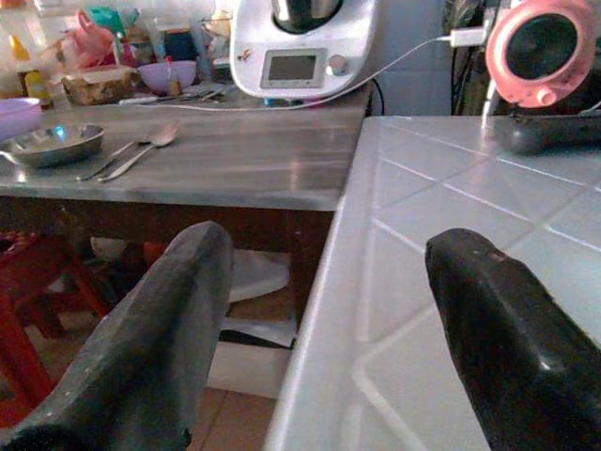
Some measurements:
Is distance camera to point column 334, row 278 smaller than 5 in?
no

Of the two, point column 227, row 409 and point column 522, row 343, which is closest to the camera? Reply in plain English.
When point column 227, row 409 and point column 522, row 343 are compared by distance to the camera, the closer is point column 522, row 343.

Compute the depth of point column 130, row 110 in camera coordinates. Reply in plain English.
The distance from the camera to point column 130, row 110 is 30.4 in.

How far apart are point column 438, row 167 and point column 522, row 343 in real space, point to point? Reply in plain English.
Point column 522, row 343 lies at a distance from point column 438, row 167 of about 15.5 in.

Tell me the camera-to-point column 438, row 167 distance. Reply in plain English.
Relative to the camera, point column 438, row 167 sits at a depth of 16.9 in.

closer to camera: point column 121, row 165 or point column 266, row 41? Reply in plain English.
Weighing point column 121, row 165 against point column 266, row 41 for camera distance, the nearer is point column 121, row 165.

